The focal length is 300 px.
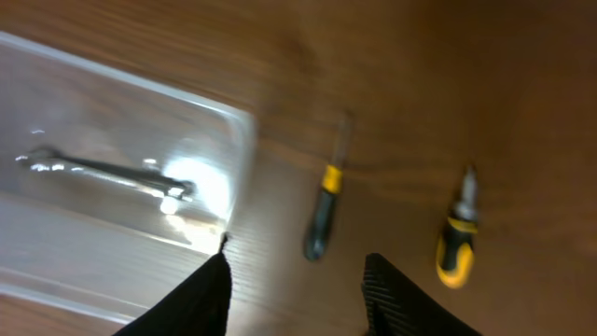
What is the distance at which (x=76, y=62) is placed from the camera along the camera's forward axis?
0.281 metres

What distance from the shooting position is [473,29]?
0.874ft

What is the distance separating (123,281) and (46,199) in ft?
0.392

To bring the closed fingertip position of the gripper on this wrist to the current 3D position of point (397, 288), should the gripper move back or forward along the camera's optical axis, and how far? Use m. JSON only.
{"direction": "back", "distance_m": 0.026}

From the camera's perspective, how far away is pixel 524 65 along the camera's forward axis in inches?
10.73

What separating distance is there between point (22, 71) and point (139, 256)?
0.213 metres

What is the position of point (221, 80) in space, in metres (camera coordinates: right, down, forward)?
(-0.069, -0.080, 0.282)

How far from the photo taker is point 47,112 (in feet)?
0.962

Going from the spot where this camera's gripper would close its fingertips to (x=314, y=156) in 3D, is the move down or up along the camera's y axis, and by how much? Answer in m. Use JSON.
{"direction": "up", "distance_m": 0.045}

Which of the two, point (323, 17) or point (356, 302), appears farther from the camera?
point (356, 302)

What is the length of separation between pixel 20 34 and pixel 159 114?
142 millimetres

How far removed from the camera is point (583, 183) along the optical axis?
0.298 m

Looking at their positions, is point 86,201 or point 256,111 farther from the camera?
point 86,201

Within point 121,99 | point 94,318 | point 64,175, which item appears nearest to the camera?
point 121,99

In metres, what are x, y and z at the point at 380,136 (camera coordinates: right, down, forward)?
(0.081, -0.029, 0.292)

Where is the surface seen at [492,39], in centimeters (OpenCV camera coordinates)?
(17.6, -11.4, 26.8)

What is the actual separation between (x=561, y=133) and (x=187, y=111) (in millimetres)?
358

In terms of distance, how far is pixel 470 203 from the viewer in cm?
28.8

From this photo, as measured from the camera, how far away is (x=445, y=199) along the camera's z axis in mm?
306

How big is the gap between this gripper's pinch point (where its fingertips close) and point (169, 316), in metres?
0.044

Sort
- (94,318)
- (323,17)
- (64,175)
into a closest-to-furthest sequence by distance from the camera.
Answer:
(323,17)
(64,175)
(94,318)

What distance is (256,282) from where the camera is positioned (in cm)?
33.4

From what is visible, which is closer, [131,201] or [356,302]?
[131,201]

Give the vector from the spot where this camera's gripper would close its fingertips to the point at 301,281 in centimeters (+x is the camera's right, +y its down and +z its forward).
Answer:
(0.7, 9.1, 23.8)

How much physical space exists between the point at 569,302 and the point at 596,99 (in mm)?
220

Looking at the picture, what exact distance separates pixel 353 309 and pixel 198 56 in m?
0.311

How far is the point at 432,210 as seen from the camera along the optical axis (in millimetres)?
309
